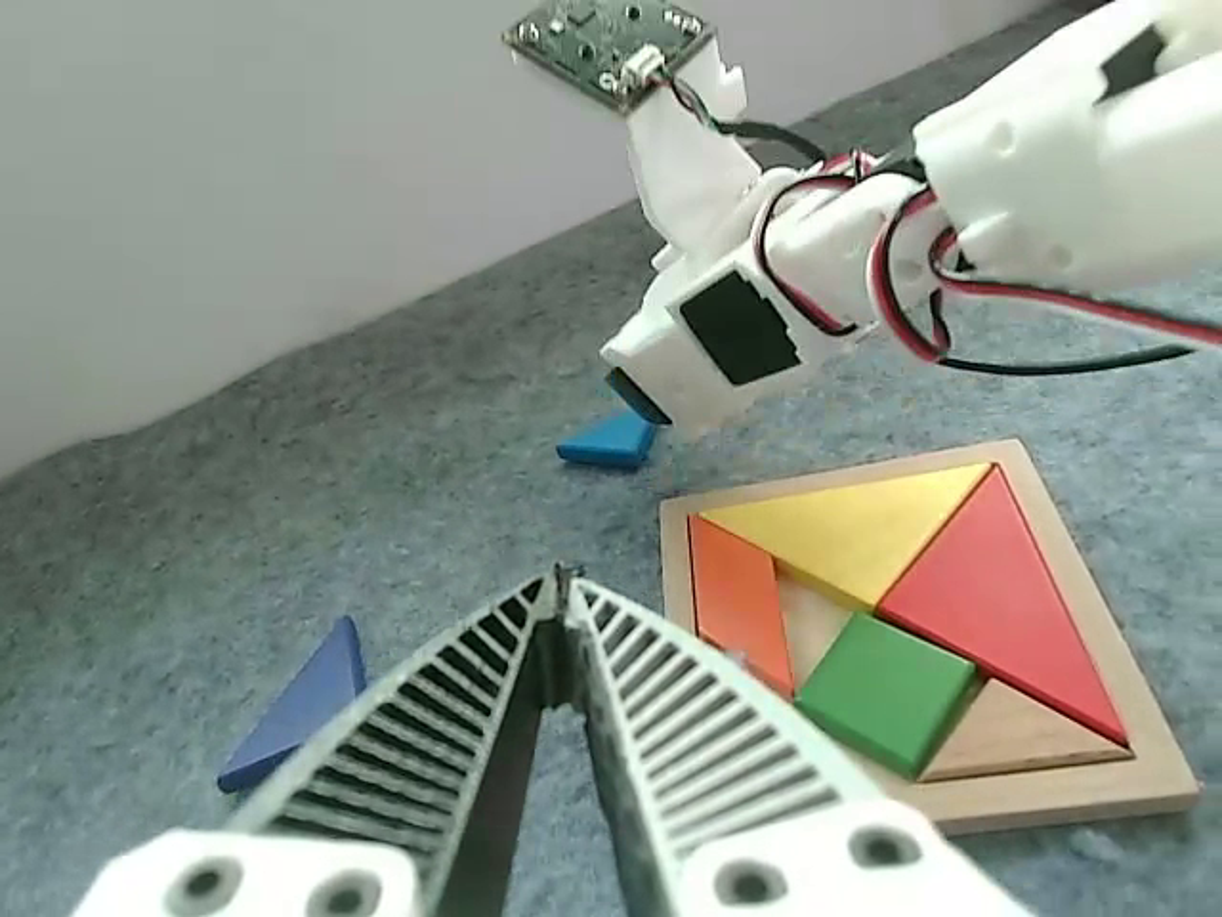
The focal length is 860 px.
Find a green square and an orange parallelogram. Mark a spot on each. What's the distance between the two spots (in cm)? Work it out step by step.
Green square: at (883, 694), depth ≈ 22.9 cm
Orange parallelogram: at (736, 602), depth ≈ 26.3 cm
Gap in the image plane ≈ 3.9 cm
Depth gap = 26.3 − 22.9 = 3.4 cm
Total distance = √(gap in the image plane² + depth gap²) = √(3.9² + 3.4²) = 5.2 cm
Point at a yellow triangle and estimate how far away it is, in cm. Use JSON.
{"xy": [860, 533], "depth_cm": 26.9}
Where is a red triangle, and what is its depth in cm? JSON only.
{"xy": [993, 602], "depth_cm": 24.0}
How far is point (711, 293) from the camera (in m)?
0.21
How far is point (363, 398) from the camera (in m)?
0.42
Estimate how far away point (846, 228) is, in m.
0.18
